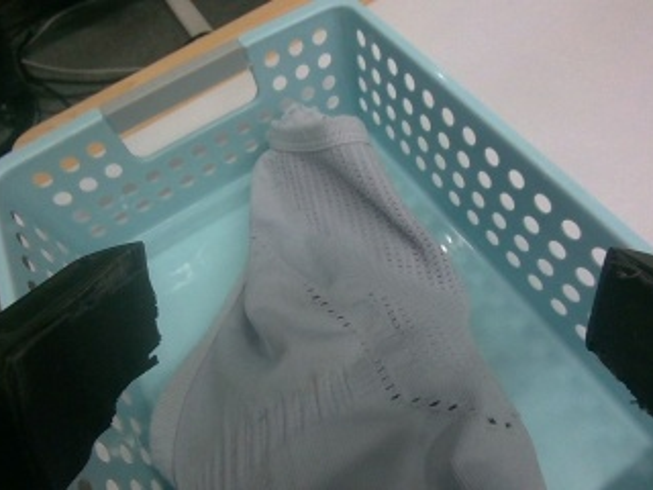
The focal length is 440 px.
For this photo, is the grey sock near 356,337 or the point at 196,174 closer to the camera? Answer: the grey sock near 356,337
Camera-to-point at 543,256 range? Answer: 19.3 centimetres
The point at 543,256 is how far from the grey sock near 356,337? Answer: 9.2 centimetres
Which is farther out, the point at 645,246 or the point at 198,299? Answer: the point at 198,299
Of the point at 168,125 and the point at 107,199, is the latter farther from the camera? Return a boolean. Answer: false
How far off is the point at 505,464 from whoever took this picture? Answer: 12.8 centimetres
